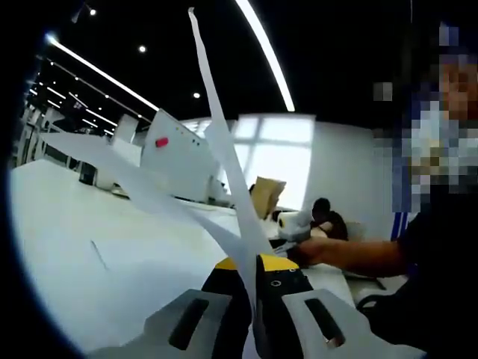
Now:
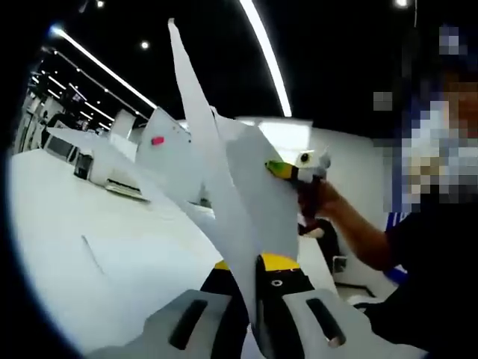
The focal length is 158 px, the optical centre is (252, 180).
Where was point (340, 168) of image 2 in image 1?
[345, 161]
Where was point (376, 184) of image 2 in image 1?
[382, 176]
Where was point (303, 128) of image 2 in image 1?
[307, 122]
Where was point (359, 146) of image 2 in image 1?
[363, 139]
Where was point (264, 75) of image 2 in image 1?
[265, 72]
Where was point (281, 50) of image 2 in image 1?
[279, 46]
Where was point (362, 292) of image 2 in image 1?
[372, 285]
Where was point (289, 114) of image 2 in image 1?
[292, 109]
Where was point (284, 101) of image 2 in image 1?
[287, 96]
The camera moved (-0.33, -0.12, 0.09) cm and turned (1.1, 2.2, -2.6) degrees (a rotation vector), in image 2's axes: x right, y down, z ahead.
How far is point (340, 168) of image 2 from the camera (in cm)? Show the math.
Match in image 1: (345, 161)
Lens distortion: too large to triangulate
Estimated depth ~ 233.0 cm
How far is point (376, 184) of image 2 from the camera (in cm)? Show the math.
Match in image 1: (382, 176)
Lens distortion: too large to triangulate
Estimated depth ~ 202.1 cm
